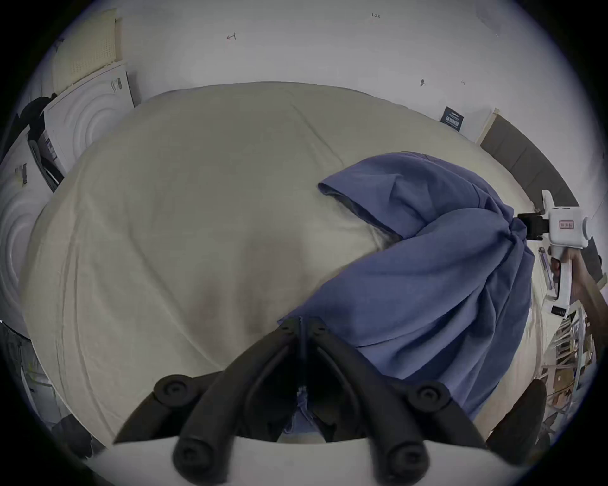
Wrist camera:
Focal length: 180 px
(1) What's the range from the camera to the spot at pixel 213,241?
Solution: 13.5 cm.
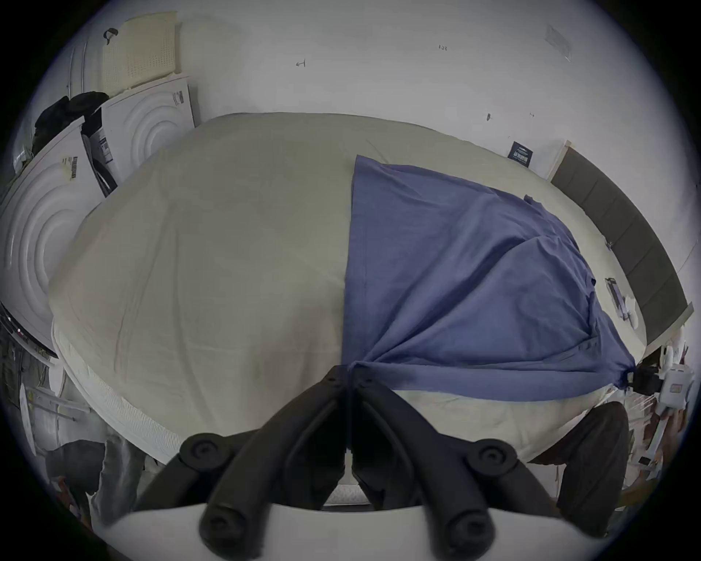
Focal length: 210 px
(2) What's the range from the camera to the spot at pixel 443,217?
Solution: 27.6 cm.
